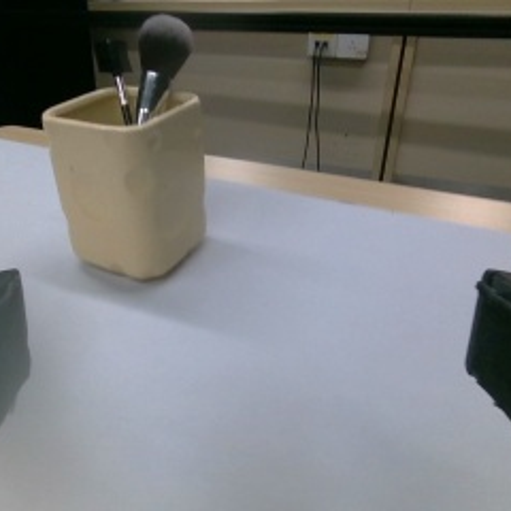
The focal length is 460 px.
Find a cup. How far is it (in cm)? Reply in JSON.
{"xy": [126, 167], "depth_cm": 26.2}
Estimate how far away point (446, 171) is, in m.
1.394
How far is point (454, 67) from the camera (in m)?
1.245
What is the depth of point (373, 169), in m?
1.486
